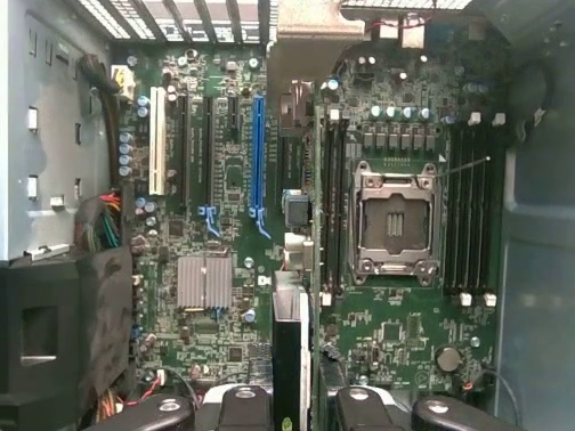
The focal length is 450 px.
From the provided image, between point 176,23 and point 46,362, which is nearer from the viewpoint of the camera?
point 46,362

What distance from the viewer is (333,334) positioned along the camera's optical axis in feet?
1.25

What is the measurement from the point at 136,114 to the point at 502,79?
304 millimetres

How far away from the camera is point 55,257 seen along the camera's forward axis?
0.27 metres

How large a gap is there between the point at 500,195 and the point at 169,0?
29.8cm

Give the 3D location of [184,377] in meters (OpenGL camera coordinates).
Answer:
(-0.088, -0.138, -0.376)

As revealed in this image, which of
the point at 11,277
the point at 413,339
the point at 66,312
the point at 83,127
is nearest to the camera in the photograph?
the point at 11,277

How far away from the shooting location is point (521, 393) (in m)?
0.35

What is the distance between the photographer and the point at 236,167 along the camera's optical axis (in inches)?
14.65

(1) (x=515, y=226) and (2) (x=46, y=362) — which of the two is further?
(1) (x=515, y=226)

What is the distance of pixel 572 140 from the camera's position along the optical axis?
0.30 m

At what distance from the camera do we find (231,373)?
378 millimetres

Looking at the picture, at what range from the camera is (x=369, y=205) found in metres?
0.38

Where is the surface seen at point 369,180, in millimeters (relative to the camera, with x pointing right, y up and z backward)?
(67, 29, -373)

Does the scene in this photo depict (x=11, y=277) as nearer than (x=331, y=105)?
Yes

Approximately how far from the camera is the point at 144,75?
1.199 feet

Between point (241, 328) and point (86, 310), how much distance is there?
0.472 feet

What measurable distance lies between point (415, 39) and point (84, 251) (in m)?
0.28

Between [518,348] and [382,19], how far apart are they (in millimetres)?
276

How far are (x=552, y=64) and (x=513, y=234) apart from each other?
13.1 cm

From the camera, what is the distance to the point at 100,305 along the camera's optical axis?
0.942ft

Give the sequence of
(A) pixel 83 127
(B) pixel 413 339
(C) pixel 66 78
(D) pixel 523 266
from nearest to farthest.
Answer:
(C) pixel 66 78
(A) pixel 83 127
(D) pixel 523 266
(B) pixel 413 339

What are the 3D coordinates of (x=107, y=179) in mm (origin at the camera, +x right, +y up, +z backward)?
(-147, 29, -361)
